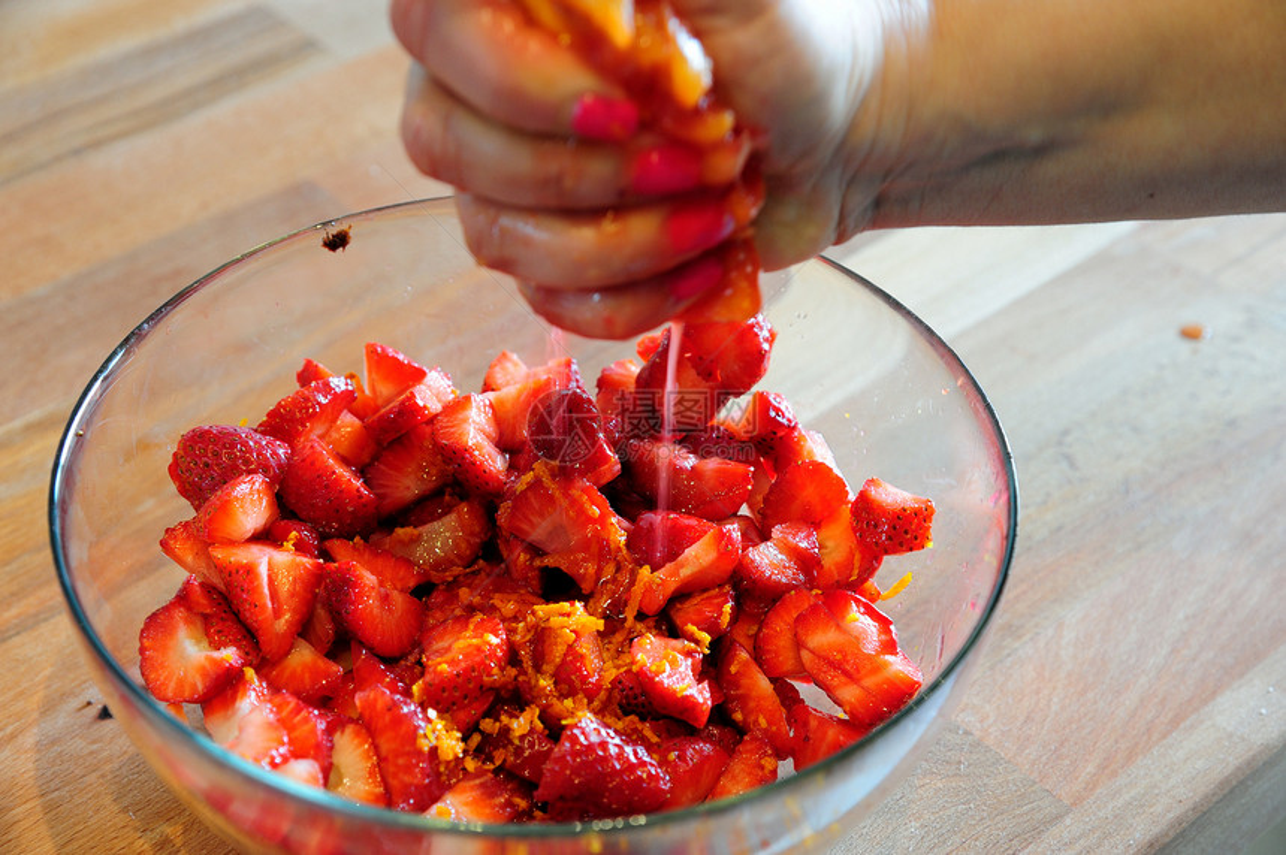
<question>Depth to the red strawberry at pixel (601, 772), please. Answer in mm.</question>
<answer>449</answer>
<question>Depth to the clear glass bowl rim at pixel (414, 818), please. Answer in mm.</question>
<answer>387</answer>
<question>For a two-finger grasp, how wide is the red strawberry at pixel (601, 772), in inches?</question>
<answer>1.2</answer>
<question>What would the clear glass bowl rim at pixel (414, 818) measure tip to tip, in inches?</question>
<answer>8.3</answer>
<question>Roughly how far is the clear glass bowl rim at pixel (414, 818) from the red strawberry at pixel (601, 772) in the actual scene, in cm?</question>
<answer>7.2</answer>
